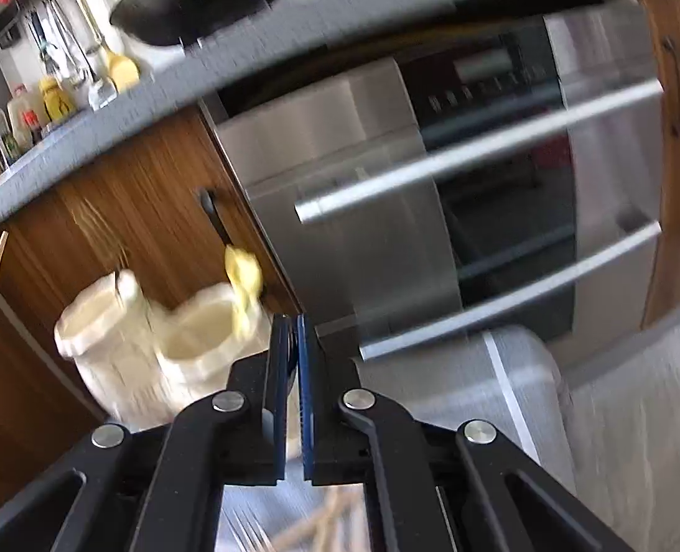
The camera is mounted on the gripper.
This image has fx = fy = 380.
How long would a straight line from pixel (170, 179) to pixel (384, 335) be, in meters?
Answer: 0.344m
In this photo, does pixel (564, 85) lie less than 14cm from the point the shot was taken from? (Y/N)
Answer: N
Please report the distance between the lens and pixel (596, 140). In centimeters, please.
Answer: 39.1cm
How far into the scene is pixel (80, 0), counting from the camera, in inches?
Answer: 22.8in
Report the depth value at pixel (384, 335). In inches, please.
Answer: 20.8in
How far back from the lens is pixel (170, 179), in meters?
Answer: 0.380m
